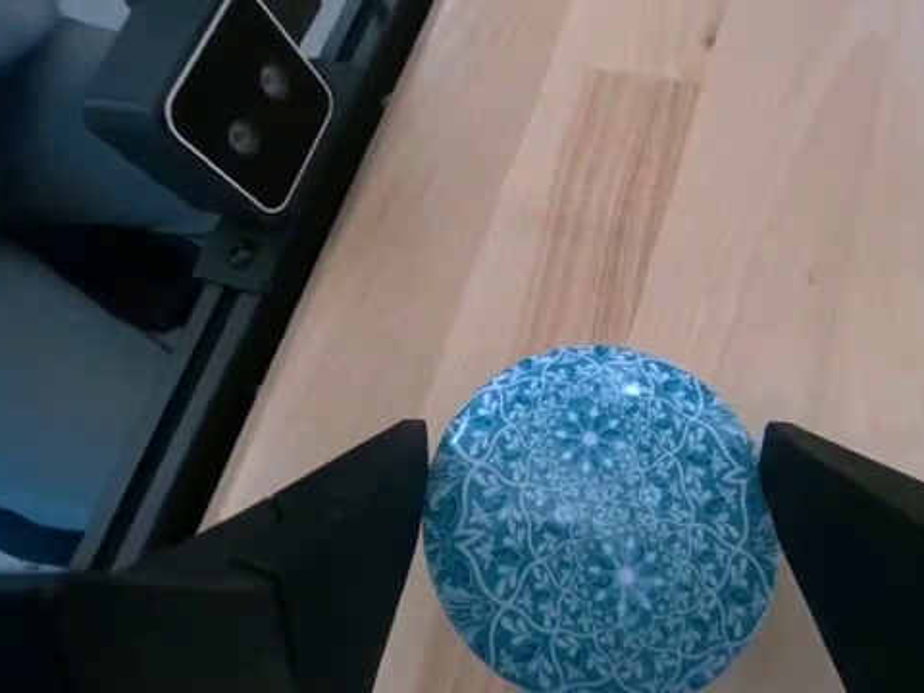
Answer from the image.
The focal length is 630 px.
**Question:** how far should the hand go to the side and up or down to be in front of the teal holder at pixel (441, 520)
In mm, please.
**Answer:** The move is 27 millimetres left and 7 millimetres down.

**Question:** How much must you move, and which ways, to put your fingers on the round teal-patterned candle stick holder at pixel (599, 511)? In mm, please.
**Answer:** 2 millimetres left, 5 millimetres down and 11 millimetres back, gripper frame.

